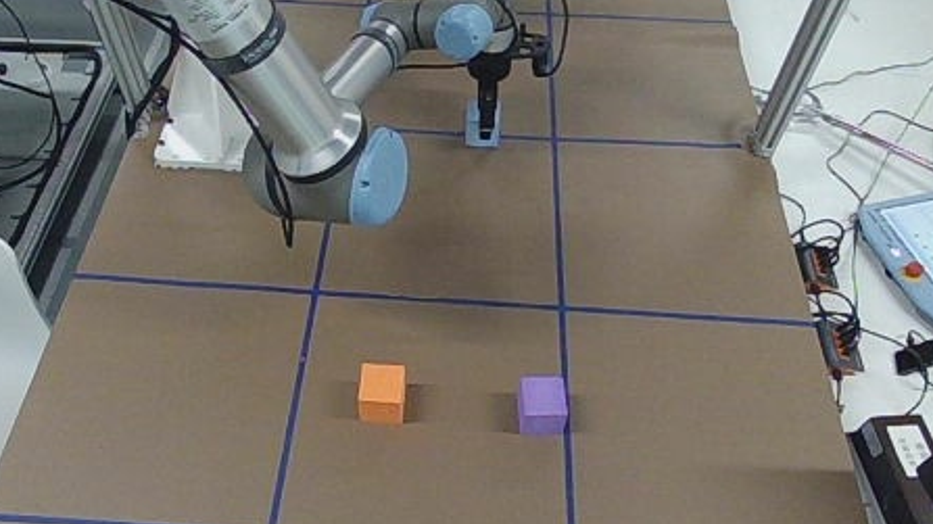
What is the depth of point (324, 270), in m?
1.27
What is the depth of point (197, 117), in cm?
145.5
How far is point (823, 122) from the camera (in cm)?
163.6
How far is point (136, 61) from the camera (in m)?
1.38
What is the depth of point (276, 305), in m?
1.23
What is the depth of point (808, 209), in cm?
149.3
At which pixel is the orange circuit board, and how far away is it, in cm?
(840, 339), 127.7 cm
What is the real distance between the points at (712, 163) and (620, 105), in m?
0.22
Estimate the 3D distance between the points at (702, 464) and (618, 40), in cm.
97.1
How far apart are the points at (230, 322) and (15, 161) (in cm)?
164.4
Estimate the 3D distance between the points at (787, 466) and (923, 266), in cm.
56.1
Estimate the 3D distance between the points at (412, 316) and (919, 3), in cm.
160.7
